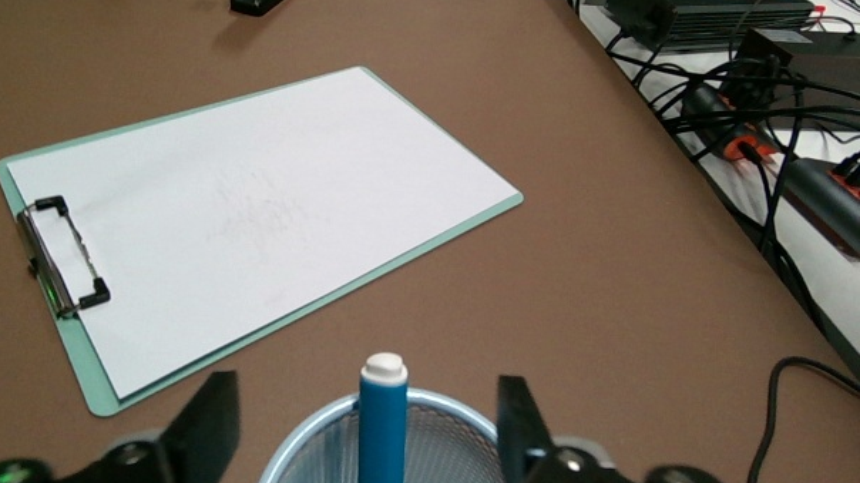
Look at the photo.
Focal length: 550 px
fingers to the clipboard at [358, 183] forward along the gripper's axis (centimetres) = 25.3
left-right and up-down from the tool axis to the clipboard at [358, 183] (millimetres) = left by 24, up by 41
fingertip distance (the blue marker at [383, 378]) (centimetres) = 0.7
